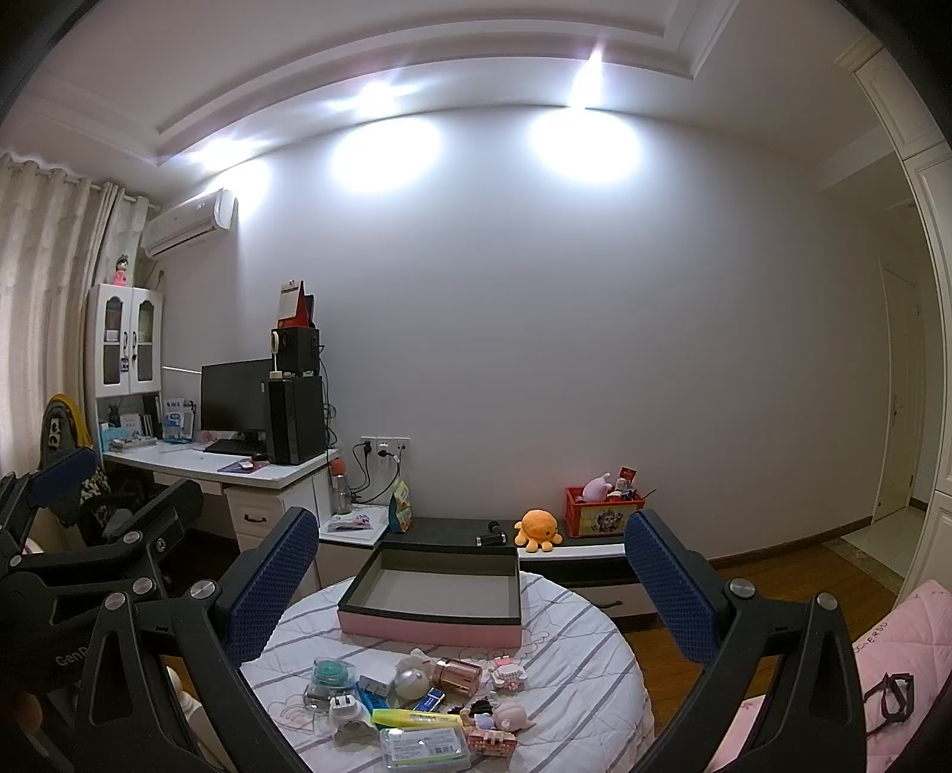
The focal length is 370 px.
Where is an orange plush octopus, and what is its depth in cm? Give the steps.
Position in the image: (536, 527)
Opposite edges: (517, 530), (557, 530)
Span in the image = 557 − 517 = 40 px
True span ≈ 15.6 cm
Distance = focal length × true span / span in the image = 370 × 15.6 / 40 = 144.3 cm
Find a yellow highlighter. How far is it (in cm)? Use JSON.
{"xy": [391, 717], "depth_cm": 28.5}
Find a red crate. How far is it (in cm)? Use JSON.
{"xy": [583, 516], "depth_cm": 141.2}
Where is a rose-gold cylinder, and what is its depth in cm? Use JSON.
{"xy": [451, 675], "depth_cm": 36.2}
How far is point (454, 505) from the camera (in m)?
1.680
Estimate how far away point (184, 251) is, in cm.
174.5
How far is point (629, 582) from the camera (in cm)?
122.3
